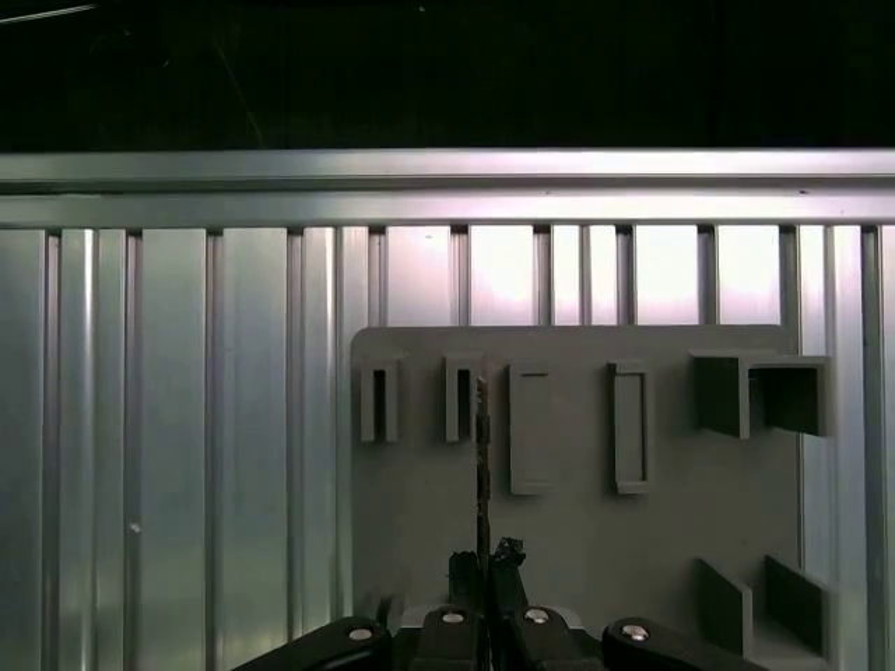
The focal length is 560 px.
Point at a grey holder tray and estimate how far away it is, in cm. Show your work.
Pixel: (645, 441)
Opposite edges: (353, 497), (797, 497)
Span in the image = 797 − 353 = 444 px
Real span ≈ 20.8 cm
Distance from the camera = focal length × real span ÷ span in the image = 560 × 20.8 ÷ 444 = 26.2 cm
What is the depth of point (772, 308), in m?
0.26
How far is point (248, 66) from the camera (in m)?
1.01
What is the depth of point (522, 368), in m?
0.25
